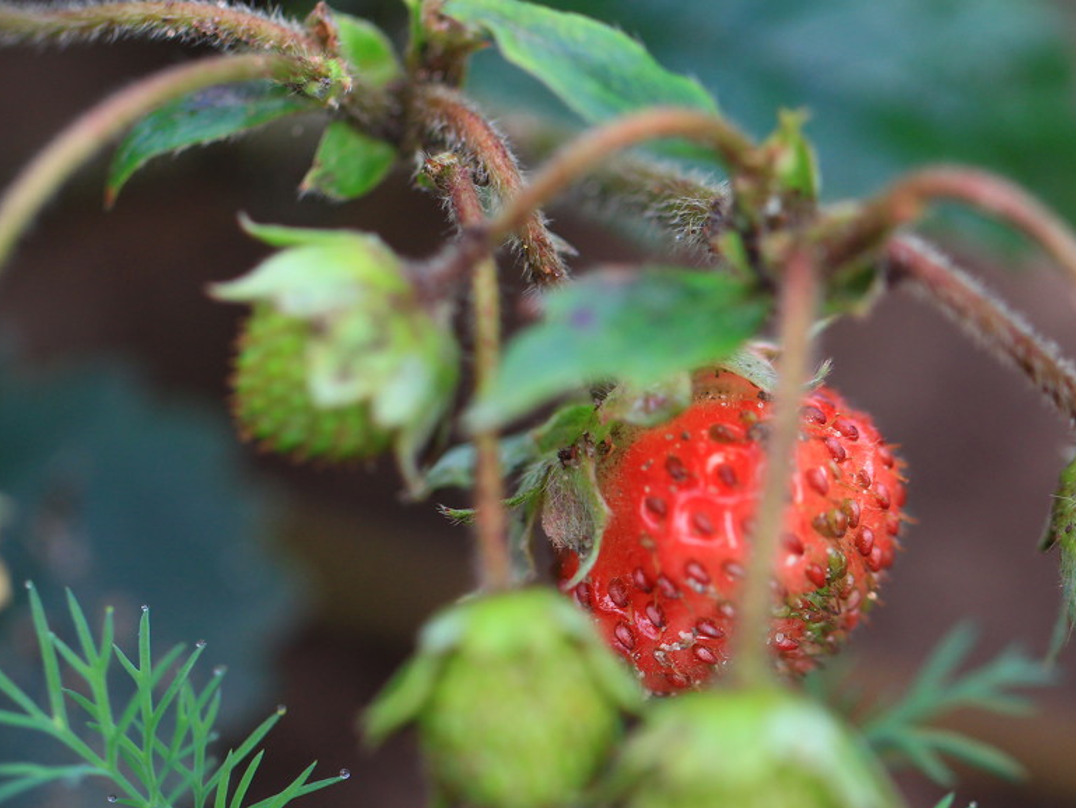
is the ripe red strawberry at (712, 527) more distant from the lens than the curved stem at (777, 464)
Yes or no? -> Yes
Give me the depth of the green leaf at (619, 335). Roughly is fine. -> 10 centimetres
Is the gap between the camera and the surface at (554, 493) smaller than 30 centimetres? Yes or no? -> Yes
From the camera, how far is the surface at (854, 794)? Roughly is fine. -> 9 centimetres
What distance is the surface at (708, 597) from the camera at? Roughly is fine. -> 12 centimetres
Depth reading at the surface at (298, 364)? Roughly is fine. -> 10 centimetres
